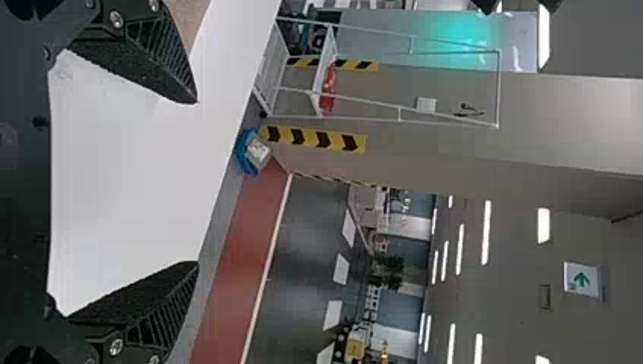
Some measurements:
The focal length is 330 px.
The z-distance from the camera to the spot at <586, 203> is 2.35 m.
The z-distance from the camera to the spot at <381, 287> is 14.77 m.
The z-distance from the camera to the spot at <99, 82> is 0.32 m.
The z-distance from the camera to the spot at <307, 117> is 2.34 m.
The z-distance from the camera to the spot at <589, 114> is 2.03 m.
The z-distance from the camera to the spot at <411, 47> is 2.34 m.
